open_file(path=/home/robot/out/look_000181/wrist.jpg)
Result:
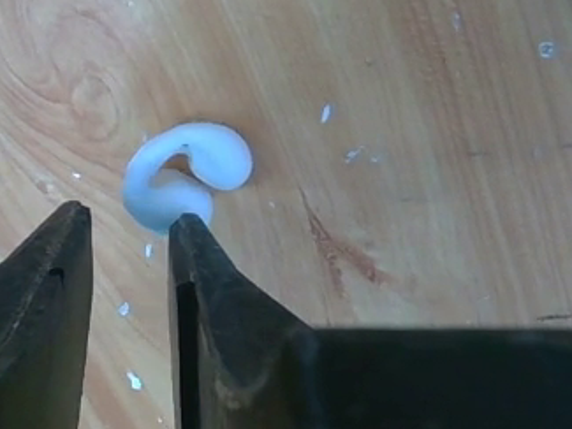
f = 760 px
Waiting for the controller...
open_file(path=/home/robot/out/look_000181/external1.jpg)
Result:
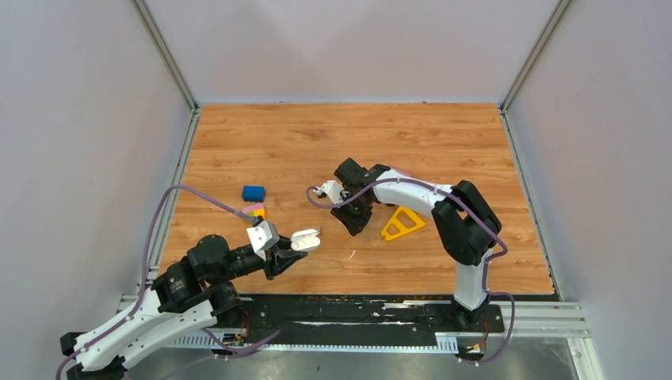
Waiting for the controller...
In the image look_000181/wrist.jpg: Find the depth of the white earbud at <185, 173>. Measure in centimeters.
16.0
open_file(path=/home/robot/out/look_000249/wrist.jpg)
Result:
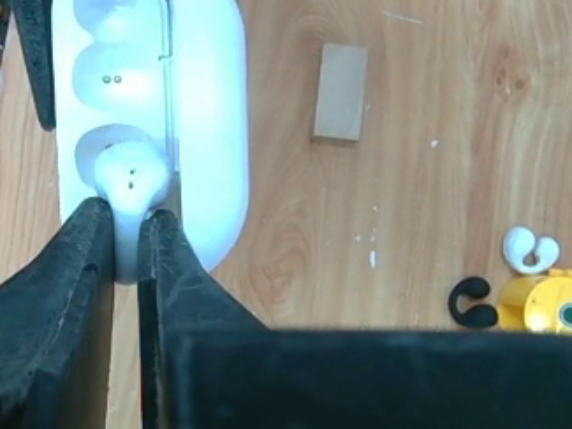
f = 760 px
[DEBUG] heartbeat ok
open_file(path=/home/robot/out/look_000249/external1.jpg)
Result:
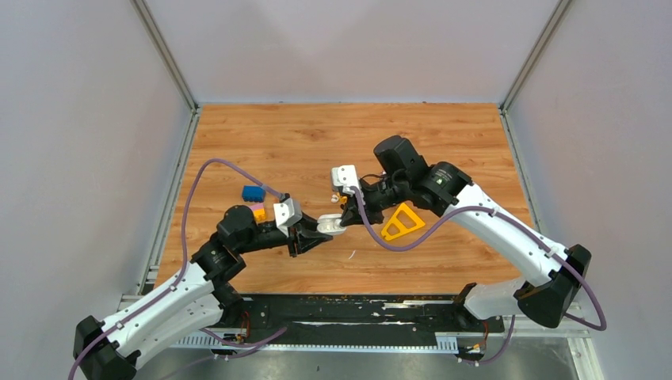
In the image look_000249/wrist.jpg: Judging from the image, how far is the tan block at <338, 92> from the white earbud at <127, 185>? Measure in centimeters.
26.7
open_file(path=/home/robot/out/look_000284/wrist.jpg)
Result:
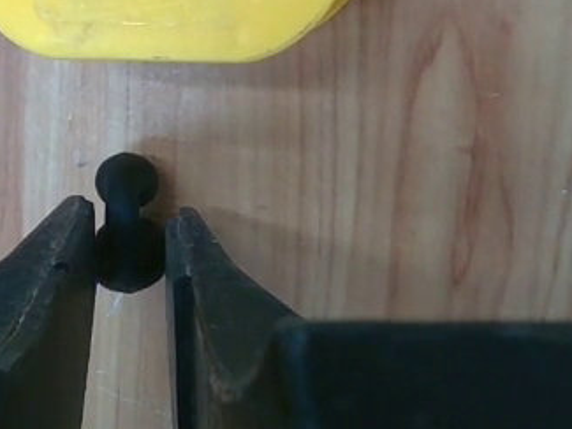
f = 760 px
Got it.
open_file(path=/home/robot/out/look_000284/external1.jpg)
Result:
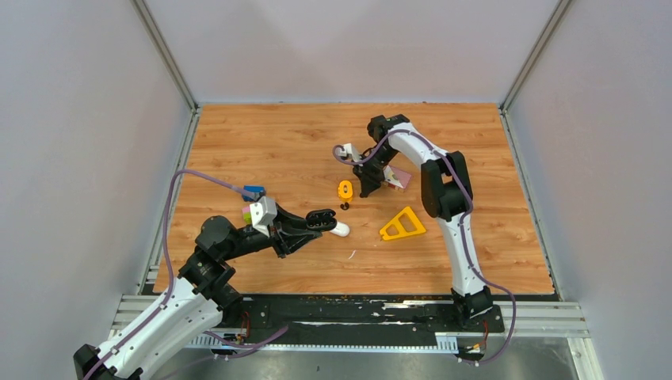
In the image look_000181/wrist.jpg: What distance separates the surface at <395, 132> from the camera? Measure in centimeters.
15.1
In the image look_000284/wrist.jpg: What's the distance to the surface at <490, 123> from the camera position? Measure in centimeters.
13.9
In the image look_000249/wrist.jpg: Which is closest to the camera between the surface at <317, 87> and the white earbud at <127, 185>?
white earbud at <127, 185>
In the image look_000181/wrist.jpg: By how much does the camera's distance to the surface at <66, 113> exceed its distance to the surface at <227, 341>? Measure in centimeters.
7.1
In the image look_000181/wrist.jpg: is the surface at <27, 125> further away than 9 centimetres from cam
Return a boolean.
true
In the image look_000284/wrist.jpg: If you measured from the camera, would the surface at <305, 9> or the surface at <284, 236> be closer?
surface at <305, 9>
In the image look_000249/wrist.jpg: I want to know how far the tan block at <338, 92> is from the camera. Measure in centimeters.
40.1
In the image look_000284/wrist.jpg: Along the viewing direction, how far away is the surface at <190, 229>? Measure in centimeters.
12.9
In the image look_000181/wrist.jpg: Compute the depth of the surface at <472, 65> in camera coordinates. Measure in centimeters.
14.2
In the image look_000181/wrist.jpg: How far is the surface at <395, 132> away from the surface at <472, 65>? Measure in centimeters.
1.9
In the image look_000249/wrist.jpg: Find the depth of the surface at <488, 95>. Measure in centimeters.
42.7
